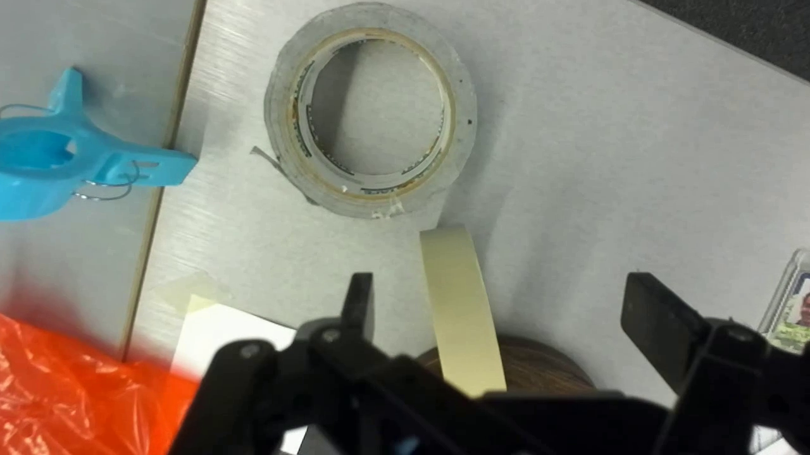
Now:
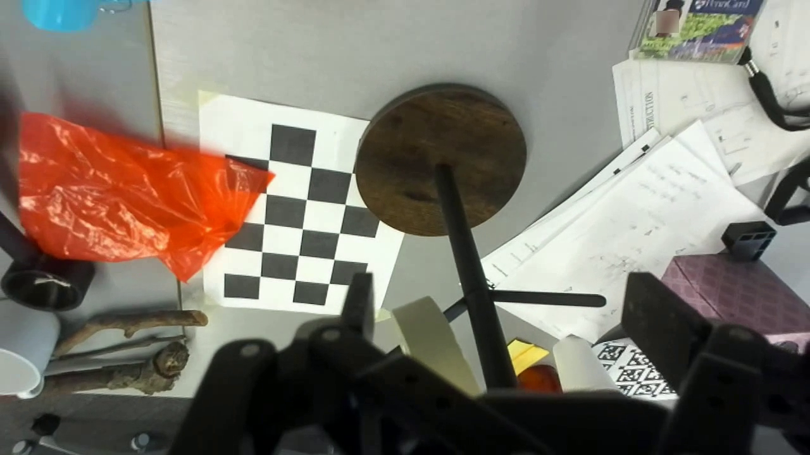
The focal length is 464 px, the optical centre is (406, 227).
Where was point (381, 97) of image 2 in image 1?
[426, 339]
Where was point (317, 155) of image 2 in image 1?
hidden
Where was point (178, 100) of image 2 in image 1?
[162, 302]
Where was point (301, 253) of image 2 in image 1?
out of view
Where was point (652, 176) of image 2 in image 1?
out of view
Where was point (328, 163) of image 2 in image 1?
hidden
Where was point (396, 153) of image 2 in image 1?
hidden
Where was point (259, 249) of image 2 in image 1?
out of view
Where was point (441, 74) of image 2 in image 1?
[510, 324]
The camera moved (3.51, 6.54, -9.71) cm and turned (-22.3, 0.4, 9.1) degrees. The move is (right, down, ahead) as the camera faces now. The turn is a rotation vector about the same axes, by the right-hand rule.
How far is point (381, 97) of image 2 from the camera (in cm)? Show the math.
In image 1: (426, 339)
Lens distortion: small
Corrected for the turn = (426, 339) rotated by (22.3, -0.4, -9.1) degrees = (425, 152)
Shift in y = 152 - 97 = 55 px
Pixels from centre = 152 - 227 = -75 px
Depth = (focal length · move down - pixels from centre · move ahead) / shift = (464 · 6.54 - (-75) · (-9.71)) / 55 = (3034.56 - 728.25) / 55 = 2306.31 / 55 = 41.9 cm
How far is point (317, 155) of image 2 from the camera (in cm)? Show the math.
In image 1: hidden, so can't triangulate
Estimated depth ≈ 44.6 cm
